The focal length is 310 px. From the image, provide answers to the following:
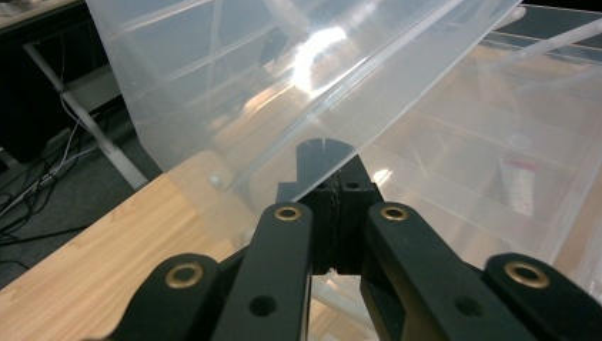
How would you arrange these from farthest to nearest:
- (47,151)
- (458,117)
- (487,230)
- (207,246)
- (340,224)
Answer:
1. (47,151)
2. (458,117)
3. (207,246)
4. (487,230)
5. (340,224)

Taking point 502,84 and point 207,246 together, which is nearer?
point 207,246

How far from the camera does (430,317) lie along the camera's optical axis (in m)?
0.050

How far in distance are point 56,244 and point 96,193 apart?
26.5cm

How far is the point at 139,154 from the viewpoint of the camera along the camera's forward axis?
1564 millimetres

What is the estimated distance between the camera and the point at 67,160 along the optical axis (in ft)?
5.248

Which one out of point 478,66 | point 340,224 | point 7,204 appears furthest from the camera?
point 7,204

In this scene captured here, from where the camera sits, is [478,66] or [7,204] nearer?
[478,66]

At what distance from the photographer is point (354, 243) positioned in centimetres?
9.1

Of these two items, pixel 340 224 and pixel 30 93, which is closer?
pixel 340 224

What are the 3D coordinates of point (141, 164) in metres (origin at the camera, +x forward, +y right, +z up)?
(1.510, -0.779, 0.028)

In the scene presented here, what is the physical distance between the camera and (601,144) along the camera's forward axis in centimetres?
35.3

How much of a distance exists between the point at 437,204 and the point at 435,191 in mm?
16

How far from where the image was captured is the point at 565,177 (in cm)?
33.1

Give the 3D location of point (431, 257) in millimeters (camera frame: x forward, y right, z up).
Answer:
(63, 26, -18)

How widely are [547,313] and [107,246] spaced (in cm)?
41.3

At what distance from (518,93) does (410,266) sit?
47.1cm

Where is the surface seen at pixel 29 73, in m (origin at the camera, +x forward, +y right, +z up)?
(1.458, -1.289, 0.461)

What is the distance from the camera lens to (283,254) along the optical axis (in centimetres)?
6.4

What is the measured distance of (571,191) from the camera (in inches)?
12.55

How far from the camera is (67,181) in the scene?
1492 millimetres

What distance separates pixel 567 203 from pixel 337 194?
0.342 m

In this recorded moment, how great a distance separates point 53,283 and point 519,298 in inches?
16.92
